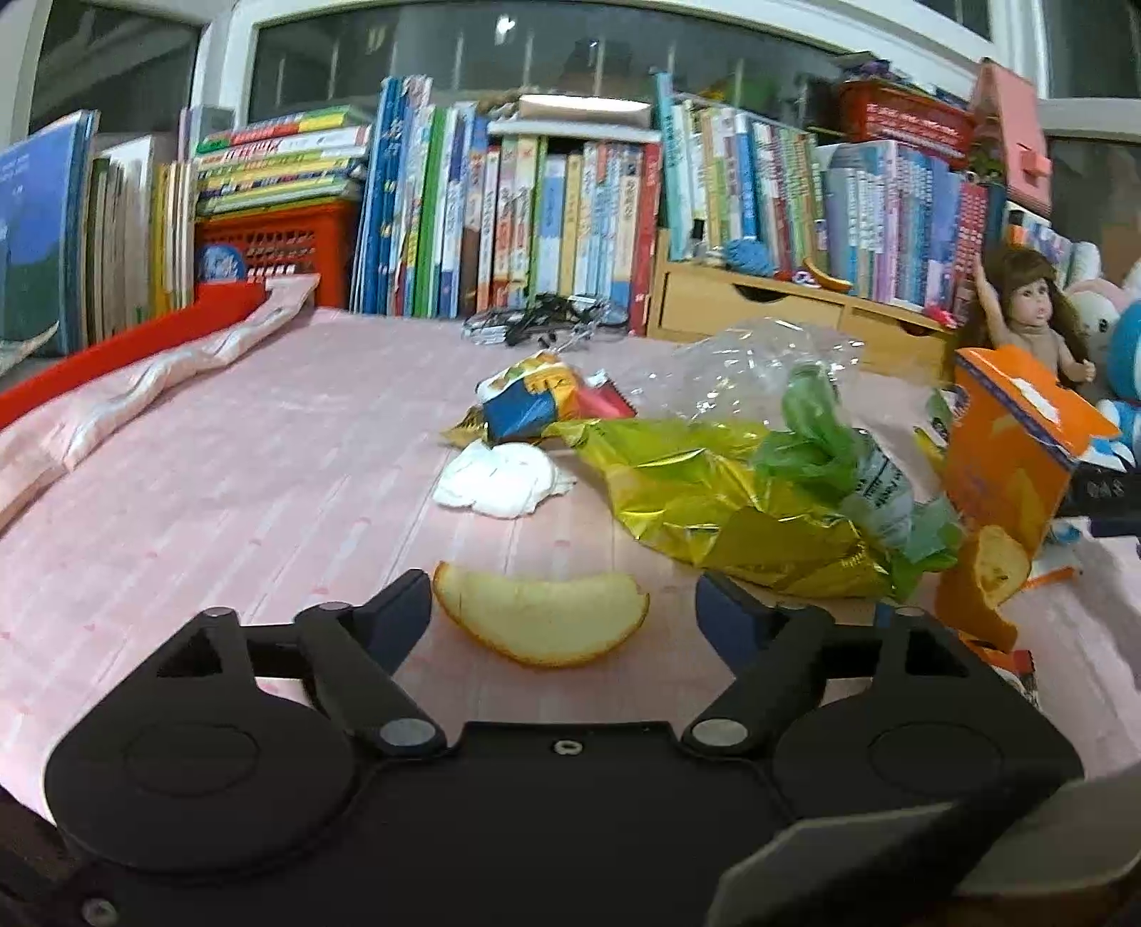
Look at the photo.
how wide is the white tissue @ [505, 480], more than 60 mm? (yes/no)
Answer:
no
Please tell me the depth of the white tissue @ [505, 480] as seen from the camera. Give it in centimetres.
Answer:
23.1 cm
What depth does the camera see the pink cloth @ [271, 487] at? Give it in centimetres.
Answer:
23.6 cm
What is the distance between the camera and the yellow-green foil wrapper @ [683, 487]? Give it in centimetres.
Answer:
21.4 cm
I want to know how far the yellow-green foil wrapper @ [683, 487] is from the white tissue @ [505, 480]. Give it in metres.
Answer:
0.076 m
